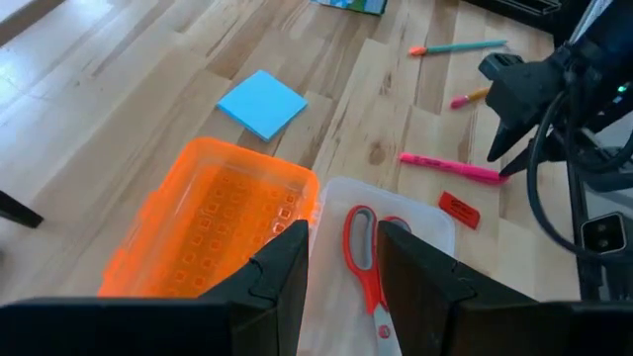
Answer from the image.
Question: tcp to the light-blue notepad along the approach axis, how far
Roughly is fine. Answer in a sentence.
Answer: The forward offset of the light-blue notepad from the gripper's fingertips along the approach axis is 30 cm.

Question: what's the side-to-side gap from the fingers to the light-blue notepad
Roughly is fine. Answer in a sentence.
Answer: The side-to-side move that centers the gripper on the light-blue notepad is 8 cm left.

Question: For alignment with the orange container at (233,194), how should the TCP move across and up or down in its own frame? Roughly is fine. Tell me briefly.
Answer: The gripper should go 10 cm left and 7 cm down.

